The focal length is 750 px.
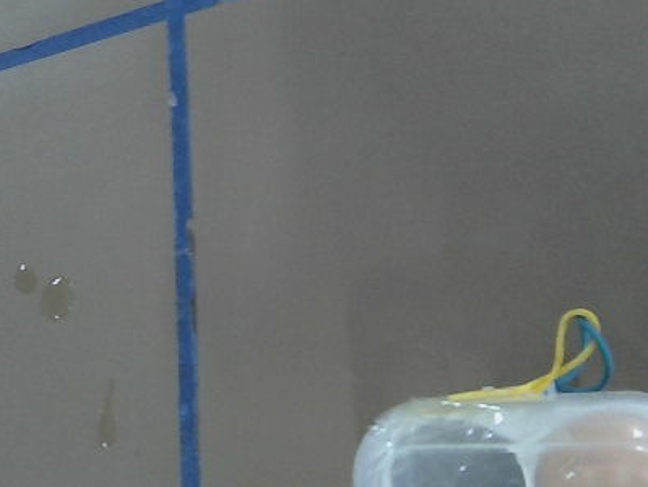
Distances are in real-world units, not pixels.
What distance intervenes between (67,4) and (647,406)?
317 mm

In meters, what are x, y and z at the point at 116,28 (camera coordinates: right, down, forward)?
(-0.100, -0.104, 0.359)

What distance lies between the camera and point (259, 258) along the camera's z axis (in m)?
0.32

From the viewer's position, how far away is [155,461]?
0.33 m

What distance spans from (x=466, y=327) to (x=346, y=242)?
57 millimetres

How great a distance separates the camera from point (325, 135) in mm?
312

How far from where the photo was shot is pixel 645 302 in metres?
0.26

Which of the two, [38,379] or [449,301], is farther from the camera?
[38,379]

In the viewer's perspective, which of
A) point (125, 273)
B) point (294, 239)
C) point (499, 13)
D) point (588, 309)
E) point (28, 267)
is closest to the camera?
point (588, 309)

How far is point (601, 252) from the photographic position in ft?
0.88

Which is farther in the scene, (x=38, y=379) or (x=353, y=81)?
(x=38, y=379)

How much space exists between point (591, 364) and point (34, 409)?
0.834 ft

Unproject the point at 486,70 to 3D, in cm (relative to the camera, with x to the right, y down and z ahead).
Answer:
(6.0, -6.4, 29.0)

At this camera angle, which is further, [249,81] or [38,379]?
[38,379]

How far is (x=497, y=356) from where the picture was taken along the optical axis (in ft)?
0.91

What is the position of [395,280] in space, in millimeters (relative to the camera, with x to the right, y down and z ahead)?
(27, 14, 294)

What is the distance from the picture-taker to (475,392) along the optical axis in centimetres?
26.8

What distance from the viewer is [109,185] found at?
1.155 feet

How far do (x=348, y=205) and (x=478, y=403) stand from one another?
104 millimetres

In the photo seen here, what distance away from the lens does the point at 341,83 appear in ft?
1.02

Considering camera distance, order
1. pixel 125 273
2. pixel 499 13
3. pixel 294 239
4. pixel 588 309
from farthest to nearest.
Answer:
pixel 125 273 > pixel 294 239 > pixel 499 13 > pixel 588 309

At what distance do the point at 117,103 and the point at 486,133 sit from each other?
0.572 ft

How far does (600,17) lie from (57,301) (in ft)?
0.86
